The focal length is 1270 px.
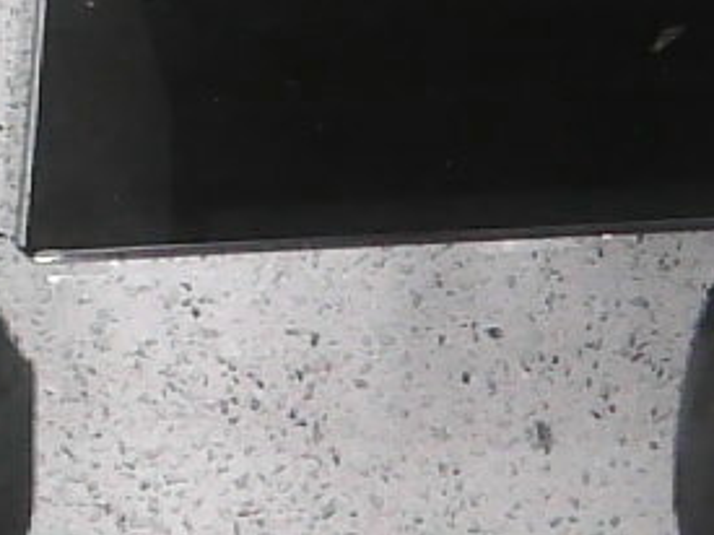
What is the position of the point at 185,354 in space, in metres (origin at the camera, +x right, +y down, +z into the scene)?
(-0.036, 0.018, 0.274)

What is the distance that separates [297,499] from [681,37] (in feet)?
0.45

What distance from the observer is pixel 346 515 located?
0.26 metres

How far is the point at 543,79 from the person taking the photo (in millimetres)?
290

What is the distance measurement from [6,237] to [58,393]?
0.04 meters

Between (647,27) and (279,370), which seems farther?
(647,27)

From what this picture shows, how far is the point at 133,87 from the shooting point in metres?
0.29

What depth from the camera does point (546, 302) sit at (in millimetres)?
275

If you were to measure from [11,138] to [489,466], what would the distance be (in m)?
0.13

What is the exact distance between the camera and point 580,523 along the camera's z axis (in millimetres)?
259

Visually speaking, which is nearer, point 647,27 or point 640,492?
point 640,492

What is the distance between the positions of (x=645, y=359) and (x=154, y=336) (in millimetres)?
104

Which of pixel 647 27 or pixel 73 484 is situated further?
pixel 647 27

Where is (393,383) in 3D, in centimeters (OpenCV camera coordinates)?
(0.8, 2.4, 27.0)

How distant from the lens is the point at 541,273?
10.92 inches

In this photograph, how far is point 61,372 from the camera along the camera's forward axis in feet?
0.90

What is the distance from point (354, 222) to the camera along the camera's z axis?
28.0 cm

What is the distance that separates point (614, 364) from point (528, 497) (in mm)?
33

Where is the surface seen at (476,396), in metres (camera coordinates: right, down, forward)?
(0.025, 0.026, 0.269)

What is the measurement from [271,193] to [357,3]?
5.3cm

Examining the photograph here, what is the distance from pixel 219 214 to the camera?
0.28 m
